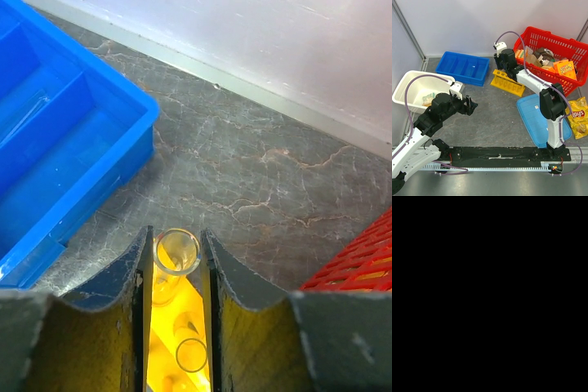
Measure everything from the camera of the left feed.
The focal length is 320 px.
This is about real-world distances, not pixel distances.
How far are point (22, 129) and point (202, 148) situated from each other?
0.582ft

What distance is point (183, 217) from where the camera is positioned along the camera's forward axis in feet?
1.069

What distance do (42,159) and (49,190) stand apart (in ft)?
0.114

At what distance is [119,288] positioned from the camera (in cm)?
8.0

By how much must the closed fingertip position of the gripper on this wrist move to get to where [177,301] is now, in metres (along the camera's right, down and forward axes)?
(-0.004, 0.053, 0.067)

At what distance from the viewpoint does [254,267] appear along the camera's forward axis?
320 mm

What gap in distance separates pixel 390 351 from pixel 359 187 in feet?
1.201

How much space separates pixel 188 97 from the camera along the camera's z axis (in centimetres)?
36.7

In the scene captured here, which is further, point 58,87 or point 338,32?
point 58,87

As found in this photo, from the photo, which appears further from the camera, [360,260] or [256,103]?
[256,103]

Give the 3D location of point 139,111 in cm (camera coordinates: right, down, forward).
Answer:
(-4.9, -7.3, 27.6)

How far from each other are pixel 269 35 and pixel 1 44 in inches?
10.40

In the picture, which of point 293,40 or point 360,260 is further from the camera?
point 293,40

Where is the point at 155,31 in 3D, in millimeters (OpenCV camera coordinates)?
(-50, -201, 387)

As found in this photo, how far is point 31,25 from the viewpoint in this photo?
0.923 ft

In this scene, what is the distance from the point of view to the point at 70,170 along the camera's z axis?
321mm

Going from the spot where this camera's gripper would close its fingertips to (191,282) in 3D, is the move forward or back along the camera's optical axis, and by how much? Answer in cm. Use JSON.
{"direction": "forward", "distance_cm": 8.6}

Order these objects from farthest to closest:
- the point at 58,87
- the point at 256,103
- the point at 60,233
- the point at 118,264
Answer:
the point at 256,103 > the point at 58,87 > the point at 60,233 > the point at 118,264

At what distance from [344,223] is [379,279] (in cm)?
18.4

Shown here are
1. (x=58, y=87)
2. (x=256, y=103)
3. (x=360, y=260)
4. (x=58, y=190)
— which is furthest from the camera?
(x=256, y=103)

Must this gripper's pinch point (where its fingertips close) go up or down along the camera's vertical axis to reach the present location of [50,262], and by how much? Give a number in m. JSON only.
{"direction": "down", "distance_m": 0.044}

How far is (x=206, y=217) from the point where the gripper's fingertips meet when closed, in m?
0.181

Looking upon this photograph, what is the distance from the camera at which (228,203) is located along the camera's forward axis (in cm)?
33.6

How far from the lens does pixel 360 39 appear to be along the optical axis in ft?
0.982

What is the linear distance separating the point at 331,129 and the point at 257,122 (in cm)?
9.0

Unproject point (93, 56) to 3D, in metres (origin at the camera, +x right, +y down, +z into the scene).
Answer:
(-0.088, -0.119, 0.269)

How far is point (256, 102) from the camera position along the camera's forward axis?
37.9cm
